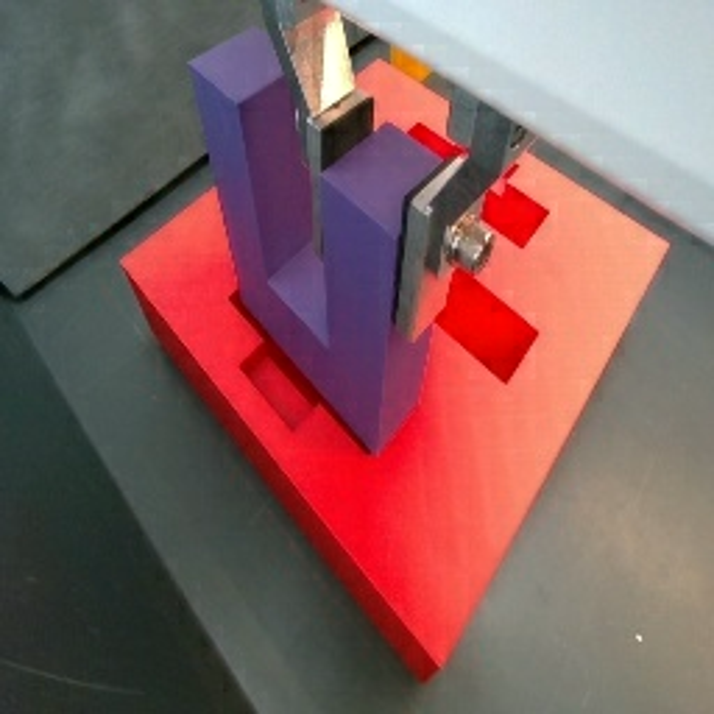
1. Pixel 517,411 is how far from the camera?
Approximately 208 mm
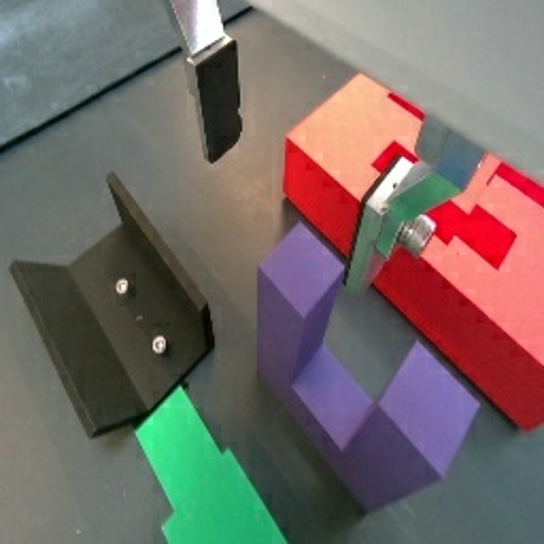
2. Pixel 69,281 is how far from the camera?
Approximately 256 mm
